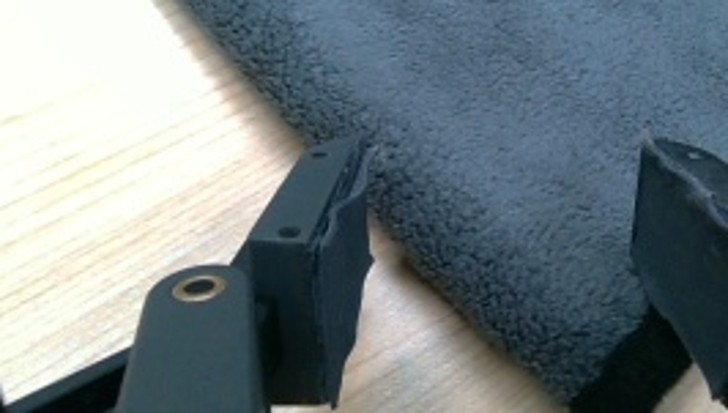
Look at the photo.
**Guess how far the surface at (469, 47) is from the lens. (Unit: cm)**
Looks like 13.8cm.

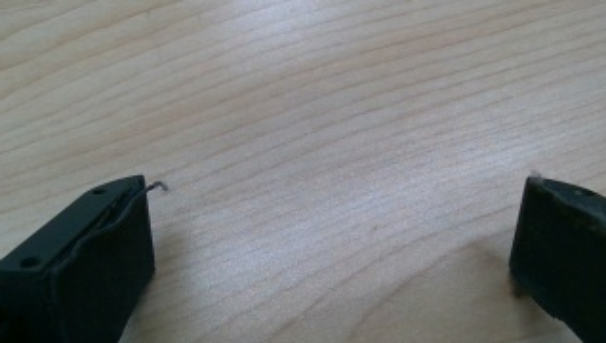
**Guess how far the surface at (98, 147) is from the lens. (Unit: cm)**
Looks like 11.2cm.

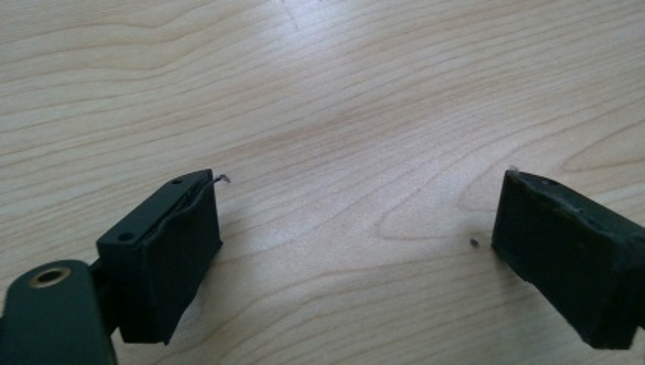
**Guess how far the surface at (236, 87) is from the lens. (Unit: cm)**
Looks like 12.7cm.

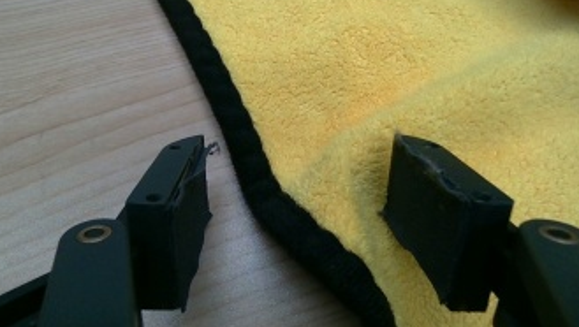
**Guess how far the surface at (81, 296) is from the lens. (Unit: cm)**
Looks like 5.2cm.

